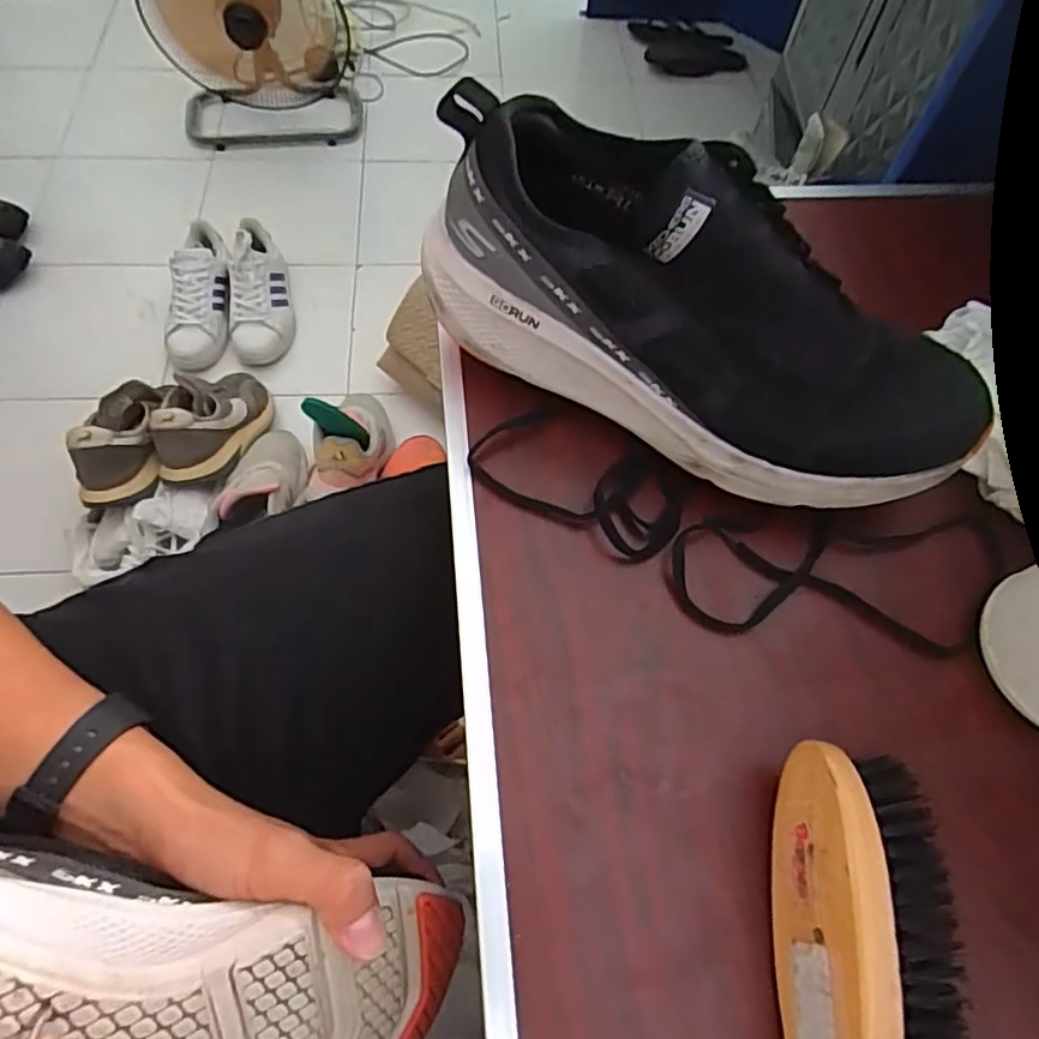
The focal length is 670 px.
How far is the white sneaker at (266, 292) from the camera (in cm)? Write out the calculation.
Edge pixels: (258, 220), (257, 367)
Physical span parallel to the image plane ≈ 24.9 cm
Apparent span = sqrt((258 - 257)^2 + (367 - 220)^2) = 147 px
Depth = focal length * physical span / apparent span = 670 * 24.9 / 147 = 113.5 cm
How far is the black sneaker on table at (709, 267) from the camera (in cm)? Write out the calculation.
Edge pixels: (435, 114), (994, 412)
Physical span parallel to the image plane ≈ 29.9 cm
Apparent span = sqrt((994 - 435)^2 + (412 - 114)^2) = 633 px
Depth = focal length * physical span / apparent span = 670 * 29.9 / 633 = 31.6 cm
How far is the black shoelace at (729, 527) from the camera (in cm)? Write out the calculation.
Edge pixels: (478, 438), (1002, 576)
Physical span parallel to the image plane ≈ 26.3 cm
Apparent span = sqrt((1002 - 478)^2 + (576 - 438)^2) = 542 px
Depth = focal length * physical span / apparent span = 670 * 26.3 / 542 = 32.5 cm
